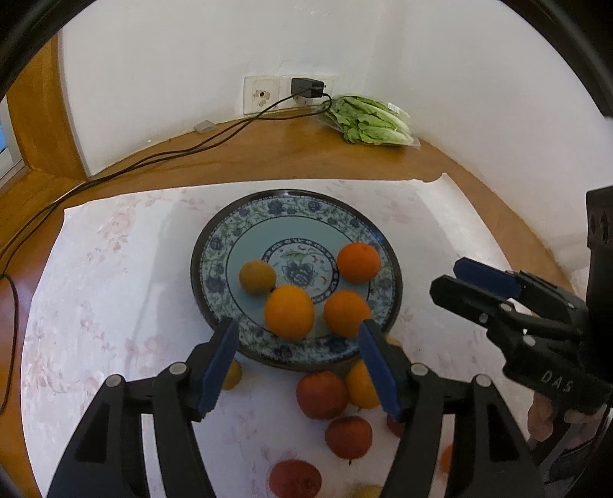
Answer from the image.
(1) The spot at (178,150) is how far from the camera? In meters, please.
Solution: 0.314 m
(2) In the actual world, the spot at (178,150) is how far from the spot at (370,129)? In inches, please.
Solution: 14.1 in
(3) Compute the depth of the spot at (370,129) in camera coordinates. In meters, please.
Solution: 0.397 m
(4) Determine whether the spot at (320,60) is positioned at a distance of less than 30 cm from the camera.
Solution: no
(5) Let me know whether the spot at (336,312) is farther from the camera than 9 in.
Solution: no
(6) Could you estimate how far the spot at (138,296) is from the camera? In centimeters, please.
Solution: 16.3 cm
